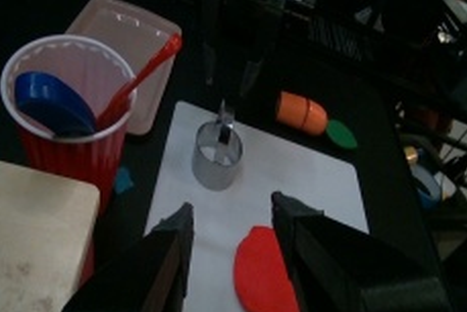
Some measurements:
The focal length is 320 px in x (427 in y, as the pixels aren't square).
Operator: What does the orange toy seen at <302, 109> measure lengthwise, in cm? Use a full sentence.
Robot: The physical length of the orange toy seen at <302, 109> comes to roughly 7.4 centimetres.
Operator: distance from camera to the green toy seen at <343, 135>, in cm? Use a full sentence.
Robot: Seen from the camera, the green toy seen at <343, 135> lies at a depth of 47.9 centimetres.
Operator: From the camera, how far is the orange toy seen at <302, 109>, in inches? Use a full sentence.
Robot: Along the camera's viewing axis, the orange toy seen at <302, 109> is 17.5 inches out.
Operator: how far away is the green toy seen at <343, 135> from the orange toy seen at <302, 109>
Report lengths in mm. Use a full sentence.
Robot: The distance separating the orange toy seen at <302, 109> and the green toy seen at <343, 135> is roughly 82 millimetres.
